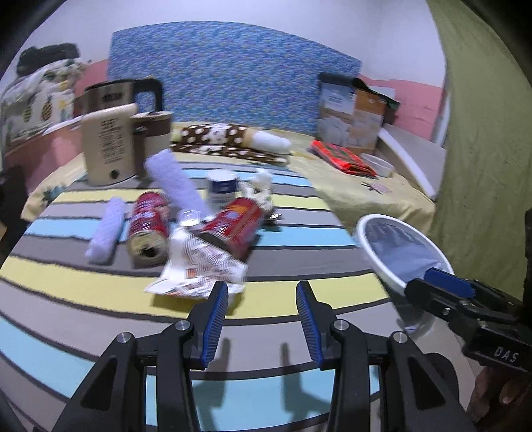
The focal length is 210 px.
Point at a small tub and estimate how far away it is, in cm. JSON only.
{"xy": [222, 189], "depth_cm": 27.4}
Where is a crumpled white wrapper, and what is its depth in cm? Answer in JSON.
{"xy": [199, 266], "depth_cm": 18.3}
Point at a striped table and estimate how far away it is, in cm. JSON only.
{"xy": [99, 289], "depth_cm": 15.8}
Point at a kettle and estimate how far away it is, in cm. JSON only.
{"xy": [119, 99], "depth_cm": 25.5}
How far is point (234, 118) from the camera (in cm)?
129.2
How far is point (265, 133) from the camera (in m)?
0.746
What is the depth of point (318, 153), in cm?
102.6
